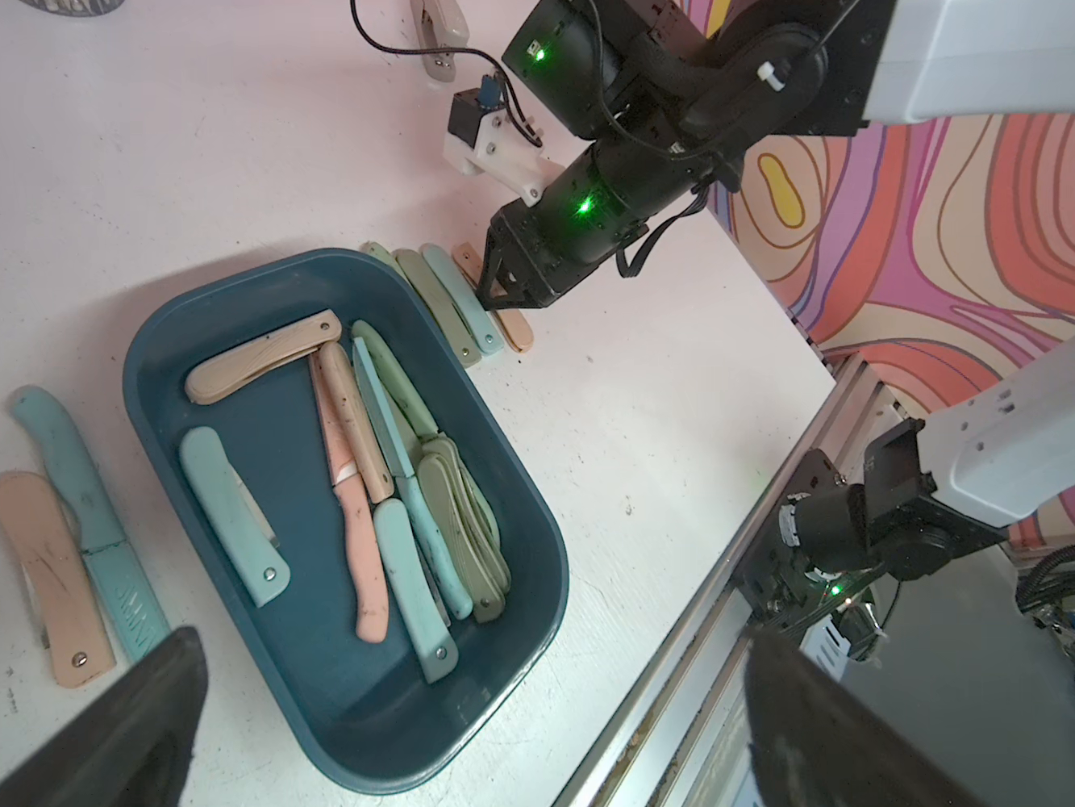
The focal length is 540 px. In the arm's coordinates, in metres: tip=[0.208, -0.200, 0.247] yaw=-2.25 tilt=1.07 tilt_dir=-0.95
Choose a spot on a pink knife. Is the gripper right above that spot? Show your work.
Pink knife: at (365, 566)
Going straight down, the gripper lands at: (290, 678)
Offset right in the picture ≈ 0.043 m
Offset up in the picture ≈ 0.052 m
Picture right, in the arm's axes = (cos(yaw), sin(yaw)) = (cos(-2.25), sin(-2.25)) = (-0.628, -0.778)
Picture up, in the arm's axes = (-sin(yaw), cos(yaw)) = (0.778, -0.628)
Move = offset right * picture right + offset up * picture up = 0.043 * (-0.628, -0.778) + 0.052 * (0.778, -0.628) = (0.013, -0.066) m
Target = tip + move = (0.208, -0.200) + (0.013, -0.066) = (0.221, -0.266) m
Distance to move = sqrt(0.013^2 + (-0.066)^2) = 0.067 m
Lined up (within 0.02 m)? 0.067 >= 0.02, so no
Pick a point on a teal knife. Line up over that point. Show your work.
Teal knife: at (123, 590)
Going straight down, the gripper lands at: (290, 678)
Offset right in the picture ≈ -0.072 m
Offset up in the picture ≈ 0.034 m
Picture right, in the arm's axes = (cos(yaw), sin(yaw)) = (cos(-2.25), sin(-2.25)) = (-0.628, -0.778)
Picture up, in the arm's axes = (-sin(yaw), cos(yaw)) = (0.778, -0.628)
Move = offset right * picture right + offset up * picture up = -0.072 * (-0.628, -0.778) + 0.034 * (0.778, -0.628) = (0.072, 0.035) m
Target = tip + move = (0.208, -0.200) + (0.072, 0.035) = (0.280, -0.165) m
Distance to move = sqrt(0.072^2 + 0.035^2) = 0.080 m
Lined up before moving (within 0.02 m)? 0.080 >= 0.02, so no
